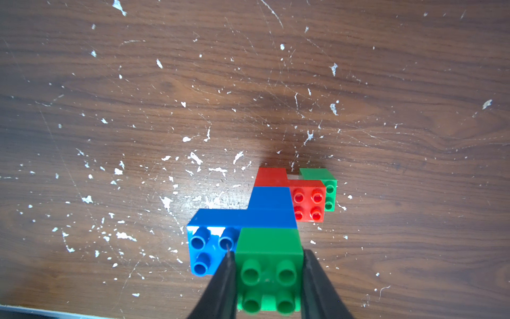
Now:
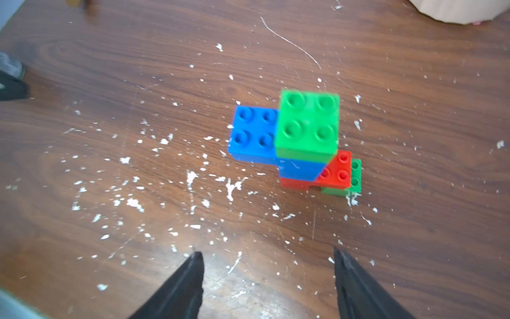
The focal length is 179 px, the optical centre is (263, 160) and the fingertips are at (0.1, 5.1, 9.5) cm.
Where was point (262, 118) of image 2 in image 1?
[219, 246]
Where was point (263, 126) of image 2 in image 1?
[222, 254]
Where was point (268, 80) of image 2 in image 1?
[213, 61]
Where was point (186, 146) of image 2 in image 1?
[145, 172]
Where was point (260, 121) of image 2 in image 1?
[218, 250]
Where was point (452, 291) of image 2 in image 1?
[405, 242]
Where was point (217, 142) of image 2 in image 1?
[178, 161]
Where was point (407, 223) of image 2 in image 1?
[377, 202]
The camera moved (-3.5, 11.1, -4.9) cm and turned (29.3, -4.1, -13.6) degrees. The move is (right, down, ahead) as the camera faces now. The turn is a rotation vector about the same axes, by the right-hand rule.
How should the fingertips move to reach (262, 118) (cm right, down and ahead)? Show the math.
In image 1: (219, 246)
Lens distortion: small
Corrected for the turn = (219, 246) rotated by (-29.3, 4.1, 13.6) degrees = (171, 386)
Disparity in y = 386 − 118 = 268 px
Pixels from centre = 386 − 160 = 226 px
Depth = (focal length × move down − pixels from centre × move ahead) / disparity = (179 × 11.1 − 226 × (-4.9)) / 268 = (1986.9 − (-1107.4)) / 268 = 3094.3 / 268 = 11.5 cm
Right of the camera = (x − centre x) × depth / focal length = (262 − 263) × 11.5 / 179 = -0.1 cm
Down from the camera = (y − centre y) × depth / focal length = (118 − 160) × 11.5 / 179 = -2.7 cm
Offset = (right, down, depth) − fingertips = (-0.1, -2.7, 11.5) − (0.1, 5.1, 9.5) = (-0.2, -7.8, 2.0) cm
Between the fingers? no
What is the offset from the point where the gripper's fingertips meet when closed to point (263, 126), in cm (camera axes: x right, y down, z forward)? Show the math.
In image 1: (222, 254)
Lens distortion: small
Corrected for the turn = (222, 254) rotated by (-29.3, 4.1, 13.6) degrees = (169, 405)
Disparity in y = 405 − 126 = 279 px
Pixels from centre = 405 − 160 = 245 px
Depth = (focal length × move down − pixels from centre × move ahead) / disparity = (179 × 11.1 − 245 × (-4.9)) / 279 = (1986.9 − (-1200.5)) / 279 = 3187.4 / 279 = 11.4 cm
Right of the camera = (x − centre x) × depth / focal length = (263 − 263) × 11.4 / 179 = 0.0 cm
Down from the camera = (y − centre y) × depth / focal length = (126 − 160) × 11.4 / 179 = -2.2 cm
Offset = (right, down, depth) − fingertips = (0.0, -2.2, 11.4) − (0.1, 5.1, 9.5) = (-0.1, -7.3, 1.9) cm
Between the fingers? no
